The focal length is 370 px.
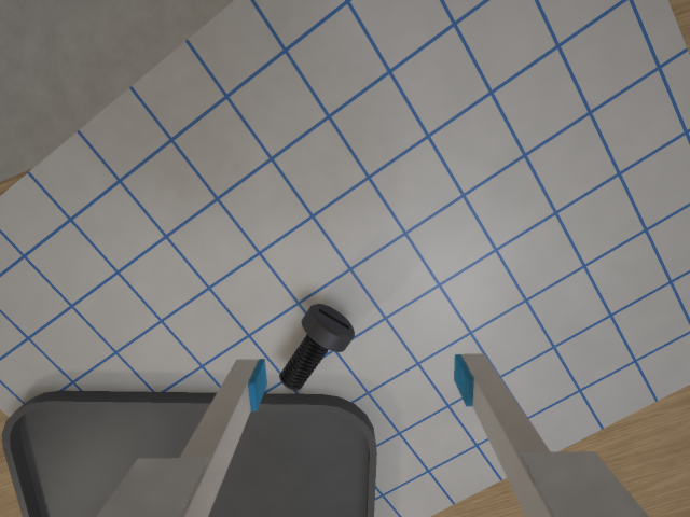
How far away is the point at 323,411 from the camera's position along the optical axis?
1.002 ft

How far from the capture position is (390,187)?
0.850 feet

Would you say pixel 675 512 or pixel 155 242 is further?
pixel 675 512

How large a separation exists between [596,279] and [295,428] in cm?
26.2

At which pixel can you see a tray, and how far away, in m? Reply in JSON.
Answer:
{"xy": [261, 479], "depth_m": 0.324}

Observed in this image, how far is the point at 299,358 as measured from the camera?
26.8 centimetres

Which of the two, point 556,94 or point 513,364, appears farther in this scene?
point 513,364

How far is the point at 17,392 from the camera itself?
0.304 meters

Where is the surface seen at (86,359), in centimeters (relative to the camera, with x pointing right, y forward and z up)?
(-20.5, 29.6, -8.0)

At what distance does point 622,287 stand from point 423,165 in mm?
178

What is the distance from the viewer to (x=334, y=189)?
259mm

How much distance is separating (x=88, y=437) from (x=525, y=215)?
390mm

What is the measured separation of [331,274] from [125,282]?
0.504 feet

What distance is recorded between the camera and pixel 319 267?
0.902 ft

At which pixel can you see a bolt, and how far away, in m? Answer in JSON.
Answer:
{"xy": [309, 353], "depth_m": 0.263}

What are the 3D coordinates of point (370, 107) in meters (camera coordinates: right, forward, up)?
(0.017, 0.245, 0.099)

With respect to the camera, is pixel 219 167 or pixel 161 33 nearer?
pixel 219 167

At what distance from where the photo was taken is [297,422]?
1.011 ft

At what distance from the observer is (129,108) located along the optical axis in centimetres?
24.5
